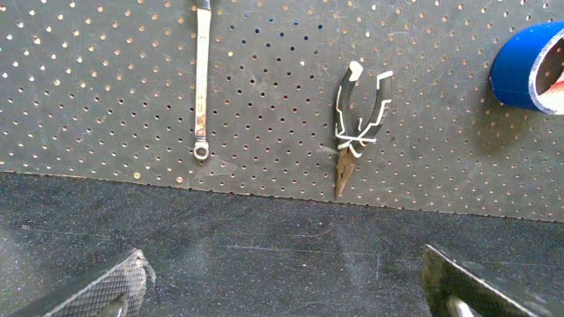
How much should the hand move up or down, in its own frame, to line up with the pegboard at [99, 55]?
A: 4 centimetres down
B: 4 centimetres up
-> B: 4 centimetres up
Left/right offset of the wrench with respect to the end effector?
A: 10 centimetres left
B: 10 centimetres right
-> A: 10 centimetres left
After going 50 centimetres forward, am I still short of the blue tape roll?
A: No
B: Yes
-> A: No
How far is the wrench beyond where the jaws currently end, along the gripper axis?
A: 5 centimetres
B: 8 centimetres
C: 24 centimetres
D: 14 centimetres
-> C: 24 centimetres
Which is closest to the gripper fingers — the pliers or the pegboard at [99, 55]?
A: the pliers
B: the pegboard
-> A: the pliers
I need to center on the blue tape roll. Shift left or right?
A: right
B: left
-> A: right
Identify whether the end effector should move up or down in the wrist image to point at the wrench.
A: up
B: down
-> A: up
